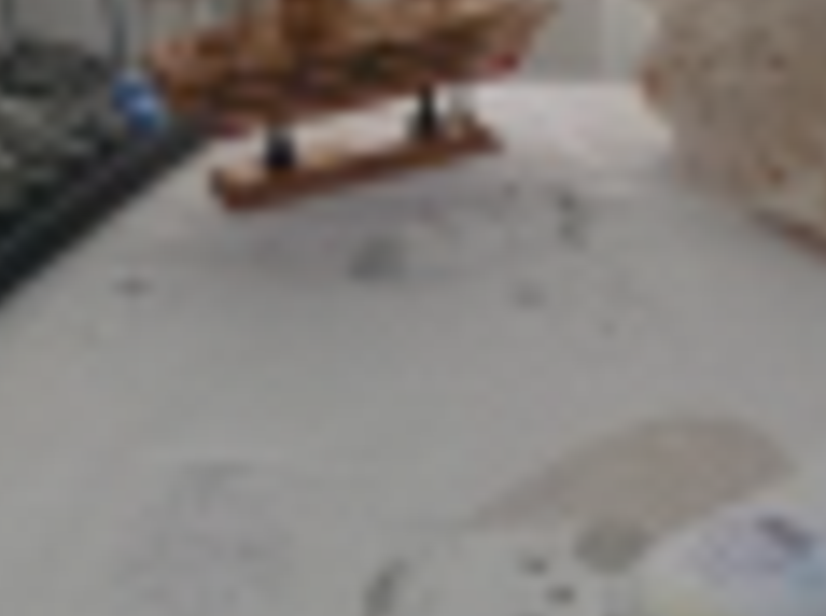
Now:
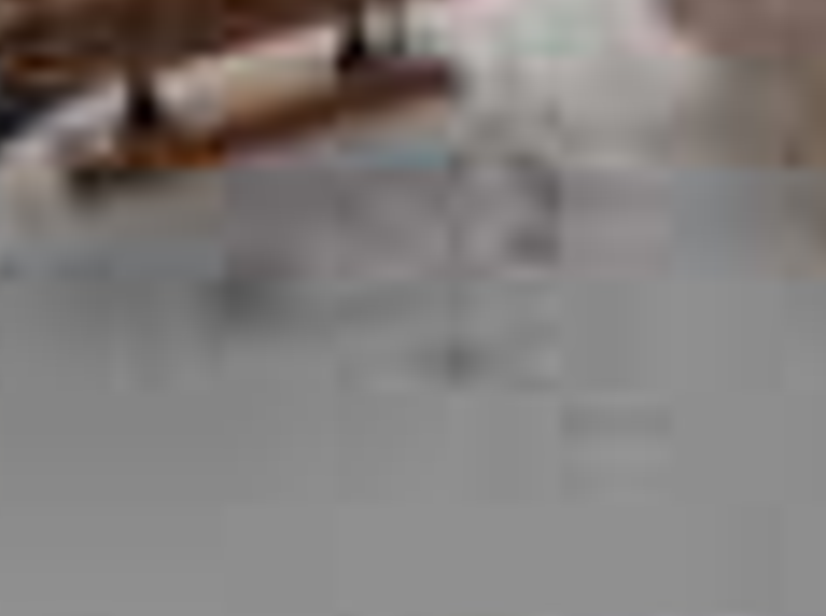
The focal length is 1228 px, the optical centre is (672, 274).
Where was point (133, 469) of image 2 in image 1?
[321, 353]
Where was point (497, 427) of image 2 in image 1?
[560, 330]
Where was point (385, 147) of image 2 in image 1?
[453, 181]
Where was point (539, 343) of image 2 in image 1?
[579, 287]
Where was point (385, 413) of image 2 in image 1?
[486, 322]
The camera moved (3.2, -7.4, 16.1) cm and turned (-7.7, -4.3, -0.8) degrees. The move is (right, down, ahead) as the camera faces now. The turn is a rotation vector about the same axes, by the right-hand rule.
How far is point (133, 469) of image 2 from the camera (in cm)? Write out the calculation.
Match in image 1: (321, 353)
Lens distortion: too large to triangulate
Depth by eye ≈ 25.7 cm
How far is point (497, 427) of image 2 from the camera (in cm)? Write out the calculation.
Match in image 1: (560, 330)
Lens distortion: small
With the camera's turn undone = (560, 330) rotated by (7.7, 4.3, 0.8) degrees = (653, 164)
Shift in y = 164 − 427 = -263 px
Pixels from centre = 164 − 274 = -110 px
Depth = (focal length × move down − pixels from centre × move ahead) / shift = (1228 × (-7.4) − (-110) × 16.1) / (-263) = (-9087.2 − (-1771)) / (-263) = -7316.2 / (-263) = 27.8 cm
